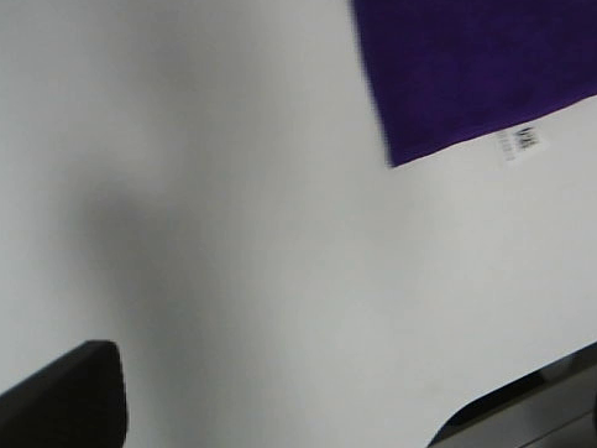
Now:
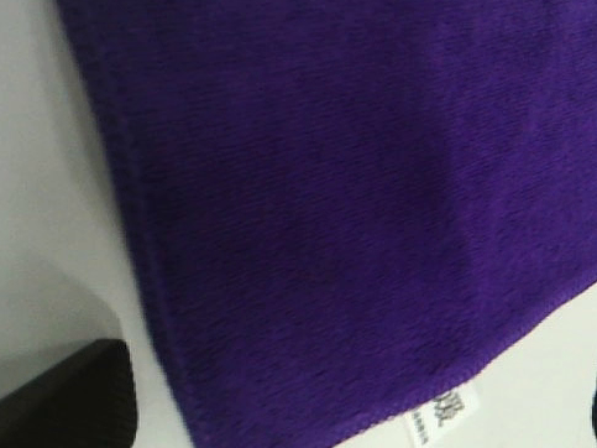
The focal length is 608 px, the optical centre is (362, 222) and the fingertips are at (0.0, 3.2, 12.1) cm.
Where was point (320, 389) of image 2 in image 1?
[447, 107]
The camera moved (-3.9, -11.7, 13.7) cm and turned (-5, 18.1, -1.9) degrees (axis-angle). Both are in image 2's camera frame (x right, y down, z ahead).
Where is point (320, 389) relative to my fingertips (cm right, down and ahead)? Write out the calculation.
Same point in image 1: (447, 107)
Lens distortion: small
Without the rotation = (447, 107) rotated by (5, -18.1, 1.9) degrees = (258, 50)
Shift in y = 50 - 389 = -339 px
Pixels from centre = 50 - 222 = -172 px
Depth = (focal length · move down - pixels from centre · move ahead) / shift = (608 · (-11.7) - (-172) · 13.7) / (-339) = (-7113.6 - (-2356.4)) / (-339) = -4757.2 / (-339) = 14.0 cm
Right of the camera = (x - centre x) · depth / focal length = (320 - 362) · 14.0 / 608 = -1.0 cm
Down from the camera = (y - centre y) · depth / focal length = (389 - 222) · 14.0 / 608 = 3.8 cm
Offset = (right, down, depth) - fingertips = (-1.0, 3.8, 14.0) - (0.0, 3.2, 12.1) = (-1.0, 0.6, 1.9) cm
Between the fingers? no
